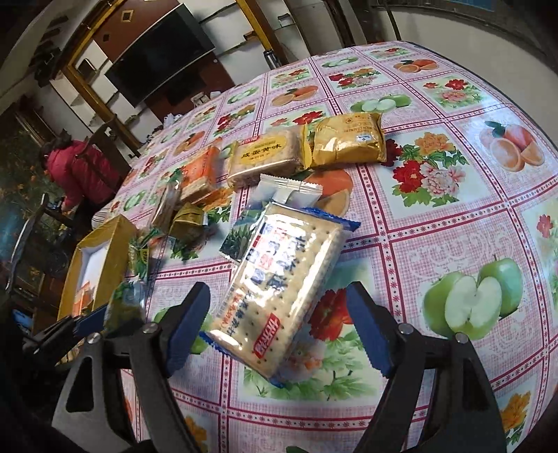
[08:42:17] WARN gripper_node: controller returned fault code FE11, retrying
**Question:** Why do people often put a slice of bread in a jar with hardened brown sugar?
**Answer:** The bread's moisture softens the sugar so it can be scooped again.

**Question:** Say which is more distant from the camera: the yellow-labelled biscuit pack located at column 268, row 157 or the spot located at column 275, row 206.
**Answer:** the yellow-labelled biscuit pack

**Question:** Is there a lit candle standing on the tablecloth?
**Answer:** No, there isn't.

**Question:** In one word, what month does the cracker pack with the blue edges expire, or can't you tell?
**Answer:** Unknown

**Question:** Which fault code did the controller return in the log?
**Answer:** Fault code FE11

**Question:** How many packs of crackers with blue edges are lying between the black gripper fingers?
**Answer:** There is one pack between the fingers.

